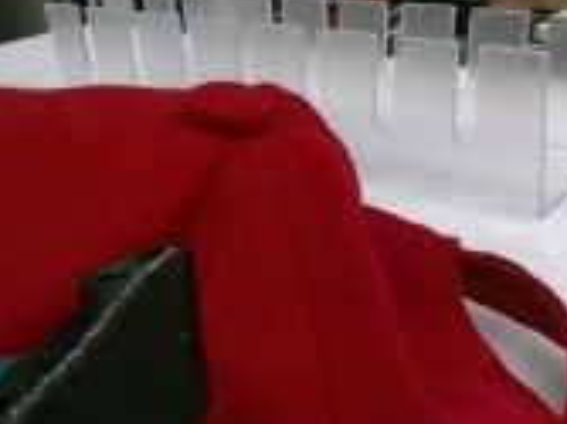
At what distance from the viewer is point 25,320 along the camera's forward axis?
9.9 cm

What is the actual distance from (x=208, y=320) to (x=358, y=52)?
8.60 inches

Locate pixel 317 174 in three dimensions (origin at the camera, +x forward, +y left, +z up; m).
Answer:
(0.127, -0.006, 0.006)

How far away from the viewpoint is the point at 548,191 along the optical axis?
0.292 meters

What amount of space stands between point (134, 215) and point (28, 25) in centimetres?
237.1

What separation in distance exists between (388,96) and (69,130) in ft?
0.630

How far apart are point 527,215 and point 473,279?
7.3 centimetres

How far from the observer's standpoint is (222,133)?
0.440 feet

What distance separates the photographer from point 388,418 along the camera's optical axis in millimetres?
101

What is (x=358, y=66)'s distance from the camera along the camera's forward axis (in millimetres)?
307

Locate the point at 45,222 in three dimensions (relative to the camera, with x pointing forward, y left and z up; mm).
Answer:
(116, 33, -2)

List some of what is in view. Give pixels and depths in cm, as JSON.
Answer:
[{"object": "rack", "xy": [348, 89], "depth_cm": 31.6}, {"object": "cap", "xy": [25, 286], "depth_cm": 10.2}]

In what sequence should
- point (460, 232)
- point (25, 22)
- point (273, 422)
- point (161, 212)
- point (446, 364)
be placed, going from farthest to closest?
point (25, 22), point (460, 232), point (446, 364), point (161, 212), point (273, 422)

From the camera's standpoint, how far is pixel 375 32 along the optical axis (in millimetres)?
299

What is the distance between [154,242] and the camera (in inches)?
4.49

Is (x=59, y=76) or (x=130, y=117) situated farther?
(x=59, y=76)

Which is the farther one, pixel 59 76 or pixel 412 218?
pixel 59 76

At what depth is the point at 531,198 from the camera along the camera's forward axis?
0.276 meters
